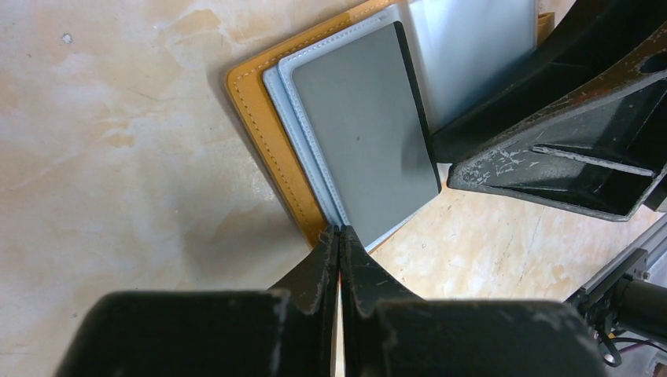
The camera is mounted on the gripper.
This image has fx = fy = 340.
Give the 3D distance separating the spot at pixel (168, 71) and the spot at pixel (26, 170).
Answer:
Approximately 4.8 centimeters.
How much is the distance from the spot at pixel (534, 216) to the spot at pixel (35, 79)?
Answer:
Approximately 30.3 centimeters.
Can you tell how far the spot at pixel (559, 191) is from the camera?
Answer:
Approximately 15.1 centimeters.
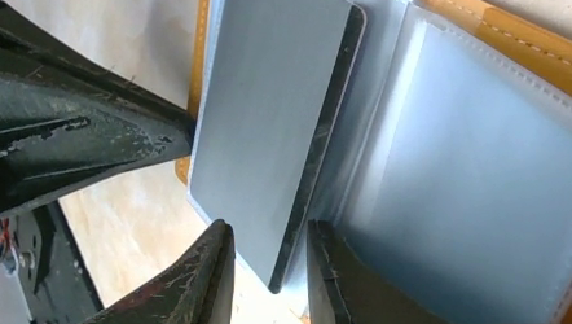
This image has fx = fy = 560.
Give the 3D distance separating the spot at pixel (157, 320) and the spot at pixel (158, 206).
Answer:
Approximately 16.7 centimeters.
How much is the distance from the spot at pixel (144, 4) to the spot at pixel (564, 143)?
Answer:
Approximately 18.4 centimeters.
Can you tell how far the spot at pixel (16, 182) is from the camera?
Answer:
Approximately 19.8 centimeters.
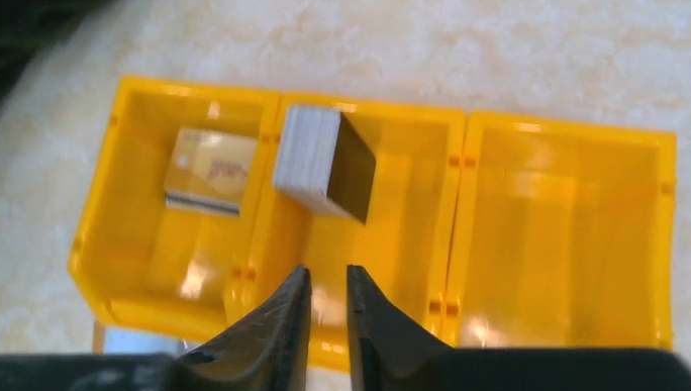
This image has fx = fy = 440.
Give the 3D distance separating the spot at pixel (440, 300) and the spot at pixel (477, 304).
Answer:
Approximately 8.6 centimeters.
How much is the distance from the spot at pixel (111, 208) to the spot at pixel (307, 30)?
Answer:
Approximately 22.0 centimeters.
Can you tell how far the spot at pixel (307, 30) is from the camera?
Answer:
Approximately 39.1 centimeters.
